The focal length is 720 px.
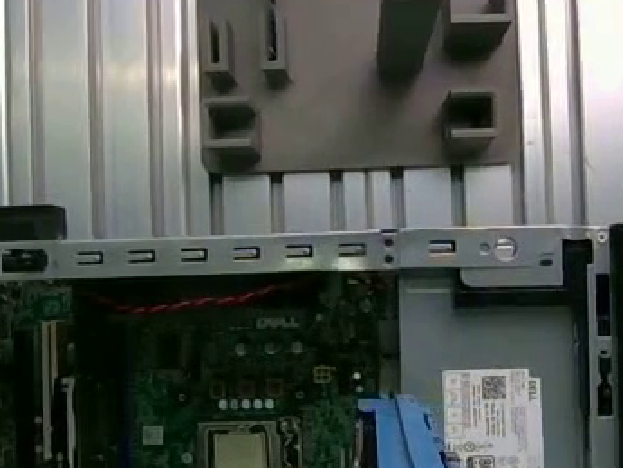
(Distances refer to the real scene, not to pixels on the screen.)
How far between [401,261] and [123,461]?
0.249 m

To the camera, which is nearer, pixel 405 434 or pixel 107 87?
pixel 405 434

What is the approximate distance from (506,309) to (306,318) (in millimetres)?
170

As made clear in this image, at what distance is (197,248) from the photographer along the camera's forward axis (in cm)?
30.1

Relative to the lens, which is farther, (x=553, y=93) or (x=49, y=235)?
(x=553, y=93)

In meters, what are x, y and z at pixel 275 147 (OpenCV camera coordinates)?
(-0.022, -0.055, 0.468)

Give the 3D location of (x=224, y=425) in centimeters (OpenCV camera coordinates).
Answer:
(-5.4, 12.0, 44.6)

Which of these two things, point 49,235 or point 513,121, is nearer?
point 49,235

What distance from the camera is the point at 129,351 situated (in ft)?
1.504

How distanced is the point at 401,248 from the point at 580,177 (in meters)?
0.221

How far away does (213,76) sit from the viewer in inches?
18.20

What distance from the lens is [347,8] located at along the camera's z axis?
0.469 meters

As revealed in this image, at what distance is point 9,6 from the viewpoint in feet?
1.632

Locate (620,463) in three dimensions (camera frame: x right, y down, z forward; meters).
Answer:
(0.130, 0.096, 0.286)

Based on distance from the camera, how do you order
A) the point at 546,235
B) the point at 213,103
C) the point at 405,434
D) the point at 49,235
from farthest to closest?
the point at 213,103
the point at 49,235
the point at 546,235
the point at 405,434

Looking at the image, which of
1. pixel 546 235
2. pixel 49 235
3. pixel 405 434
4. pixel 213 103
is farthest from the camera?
pixel 213 103

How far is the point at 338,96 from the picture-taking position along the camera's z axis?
467 mm

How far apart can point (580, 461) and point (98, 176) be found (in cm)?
34.5

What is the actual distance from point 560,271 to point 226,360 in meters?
0.233

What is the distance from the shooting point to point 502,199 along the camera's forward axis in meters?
0.462

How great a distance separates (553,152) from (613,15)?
0.329ft

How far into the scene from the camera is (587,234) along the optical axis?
11.59 inches

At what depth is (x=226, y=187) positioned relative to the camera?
1.563ft
